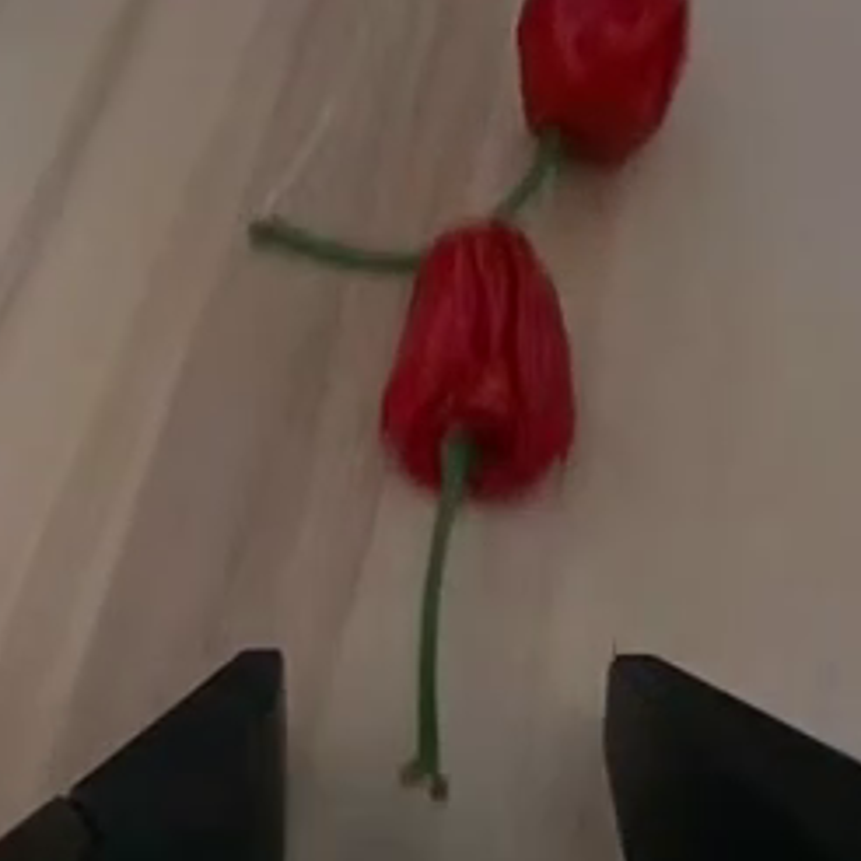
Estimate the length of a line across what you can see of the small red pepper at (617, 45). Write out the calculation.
Actual size ≈ 1.9 cm
Opposite edges: (519, 45), (684, 45)
Apparent size = 684 - 519 = 165 px
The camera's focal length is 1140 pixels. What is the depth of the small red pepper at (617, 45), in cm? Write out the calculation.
Distance from the camera = focal length * actual size / apparent size = 1140 * 1.9 / 165 = 13.1 cm
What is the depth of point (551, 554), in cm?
12.4
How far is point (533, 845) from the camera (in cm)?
11.1
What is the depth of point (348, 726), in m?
0.116
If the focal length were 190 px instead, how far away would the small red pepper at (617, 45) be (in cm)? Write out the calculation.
Distance from the camera = focal length * actual size / apparent size = 190 * 1.9 / 165 = 2.2 cm
